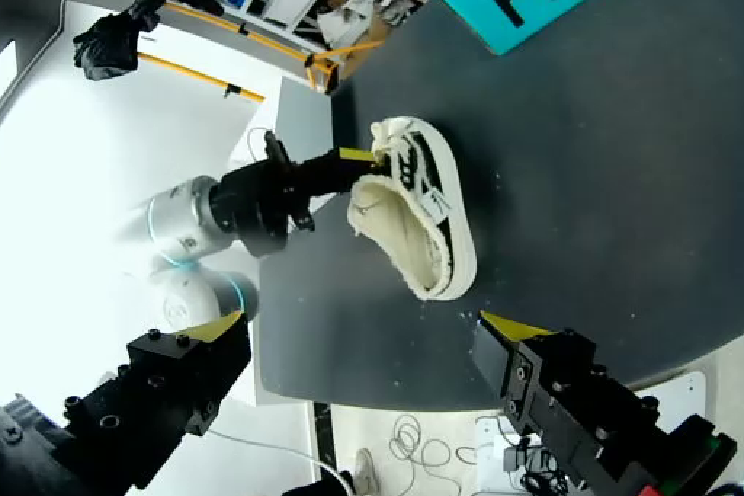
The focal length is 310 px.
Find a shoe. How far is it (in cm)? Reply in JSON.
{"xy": [413, 208], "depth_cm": 31.2}
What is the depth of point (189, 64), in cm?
174.3
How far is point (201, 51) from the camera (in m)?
1.77
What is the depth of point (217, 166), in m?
1.68
